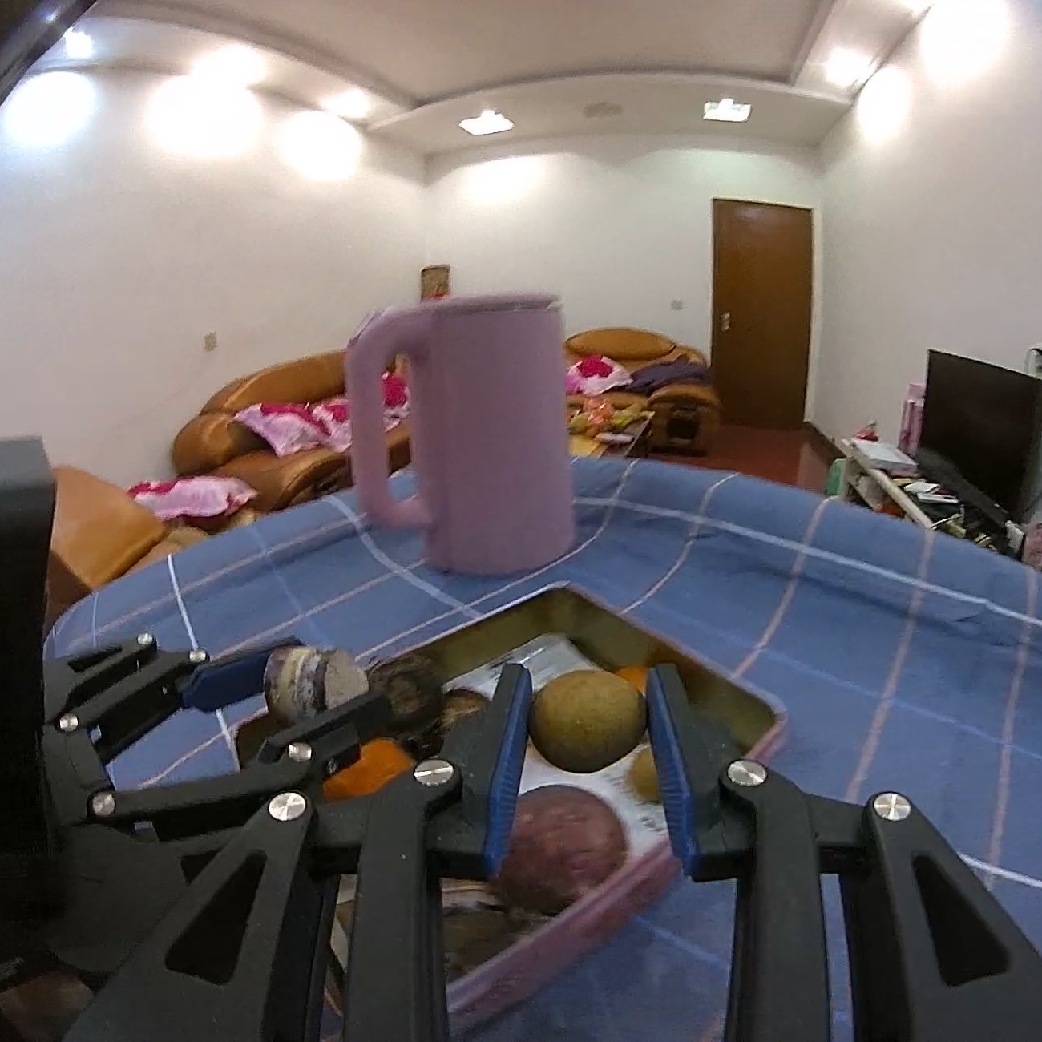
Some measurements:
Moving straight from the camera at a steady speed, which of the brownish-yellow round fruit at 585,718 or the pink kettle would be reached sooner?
the brownish-yellow round fruit
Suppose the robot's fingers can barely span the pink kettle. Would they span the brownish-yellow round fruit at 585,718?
yes
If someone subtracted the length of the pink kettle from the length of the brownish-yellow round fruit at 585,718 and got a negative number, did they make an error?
no
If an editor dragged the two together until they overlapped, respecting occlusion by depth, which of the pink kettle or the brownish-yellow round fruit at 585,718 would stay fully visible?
the brownish-yellow round fruit
